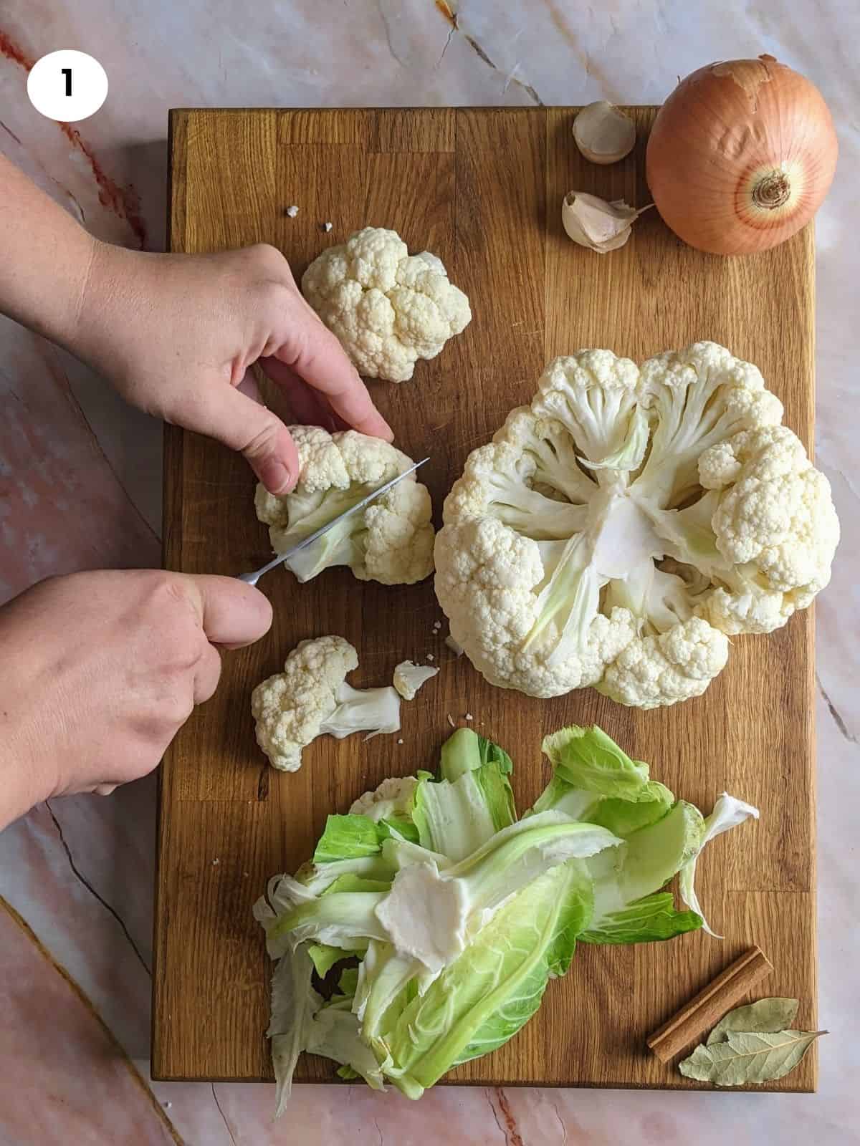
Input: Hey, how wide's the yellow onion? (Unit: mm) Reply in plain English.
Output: The true width of the yellow onion is 87 millimeters.
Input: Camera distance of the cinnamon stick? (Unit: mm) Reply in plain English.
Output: Along the camera's viewing axis, the cinnamon stick is 750 millimeters out.
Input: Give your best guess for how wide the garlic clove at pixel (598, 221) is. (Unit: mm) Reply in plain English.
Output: From the image, the width of the garlic clove at pixel (598, 221) is estimated at 24 millimeters.
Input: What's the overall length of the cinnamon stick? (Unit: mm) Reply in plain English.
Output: The physical length of the cinnamon stick comes to roughly 67 millimeters.
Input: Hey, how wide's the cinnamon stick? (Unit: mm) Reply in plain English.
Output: The cinnamon stick has a width of 15 millimeters.
